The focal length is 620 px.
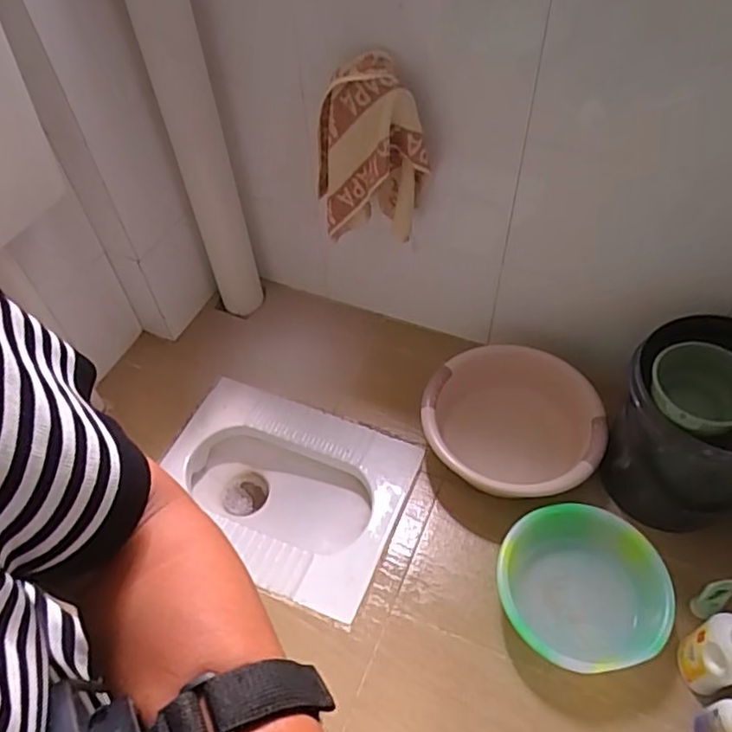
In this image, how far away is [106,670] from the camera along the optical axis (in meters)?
0.249

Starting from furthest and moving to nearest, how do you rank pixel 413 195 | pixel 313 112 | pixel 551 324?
1. pixel 551 324
2. pixel 413 195
3. pixel 313 112

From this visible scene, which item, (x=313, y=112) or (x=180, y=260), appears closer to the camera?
(x=313, y=112)

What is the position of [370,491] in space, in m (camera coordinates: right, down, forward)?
(0.011, 0.276, 1.381)

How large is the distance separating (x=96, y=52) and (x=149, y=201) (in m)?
0.301

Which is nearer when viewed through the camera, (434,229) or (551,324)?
(434,229)

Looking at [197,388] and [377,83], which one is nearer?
[377,83]

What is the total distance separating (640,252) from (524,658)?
0.838 meters

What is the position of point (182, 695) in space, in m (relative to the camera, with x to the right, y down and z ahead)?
(-0.066, 0.119, 0.226)

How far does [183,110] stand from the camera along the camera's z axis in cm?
120.0

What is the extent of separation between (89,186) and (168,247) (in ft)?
0.788

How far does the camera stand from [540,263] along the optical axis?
1.353m

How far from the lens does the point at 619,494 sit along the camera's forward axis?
1.253 meters

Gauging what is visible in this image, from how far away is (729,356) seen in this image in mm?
994

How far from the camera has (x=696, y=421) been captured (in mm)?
957

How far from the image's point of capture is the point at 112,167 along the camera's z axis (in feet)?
3.860

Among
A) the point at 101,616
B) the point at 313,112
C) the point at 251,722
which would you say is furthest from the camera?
the point at 313,112

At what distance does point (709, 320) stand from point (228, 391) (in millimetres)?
1021

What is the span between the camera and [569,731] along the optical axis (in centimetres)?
105.8

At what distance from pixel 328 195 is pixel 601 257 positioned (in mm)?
594

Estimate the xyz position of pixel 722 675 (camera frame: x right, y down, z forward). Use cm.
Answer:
(56.8, 49.2, 99.4)

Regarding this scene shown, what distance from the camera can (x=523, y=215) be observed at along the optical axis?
1306mm

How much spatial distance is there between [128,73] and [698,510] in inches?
51.40
